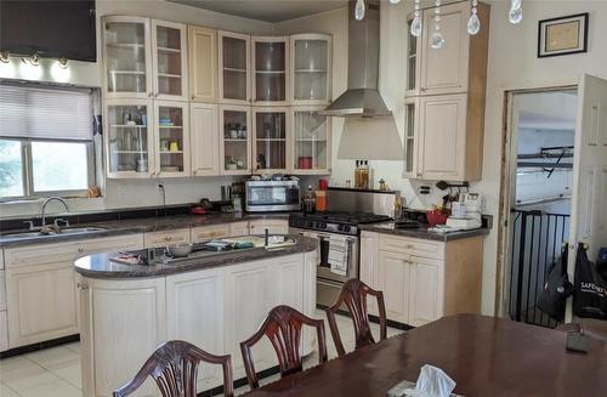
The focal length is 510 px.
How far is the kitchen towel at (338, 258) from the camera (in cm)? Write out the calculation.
Opposite edges: (339, 235), (337, 274)
Actual span ≈ 37.8 cm
Span in the image = √((339 − 337)² + (274 − 235)²) = 39 px
Depth = focal length × actual span ÷ span in the image = 510 × 37.8 ÷ 39 = 494.3 cm
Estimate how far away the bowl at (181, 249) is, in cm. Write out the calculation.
Opposite edges: (167, 251), (192, 248)
Actual span ≈ 15.6 cm
Span in the image = √((192 − 167)² + (251 − 248)²) = 25 px
Depth = focal length × actual span ÷ span in the image = 510 × 15.6 ÷ 25 = 318.2 cm
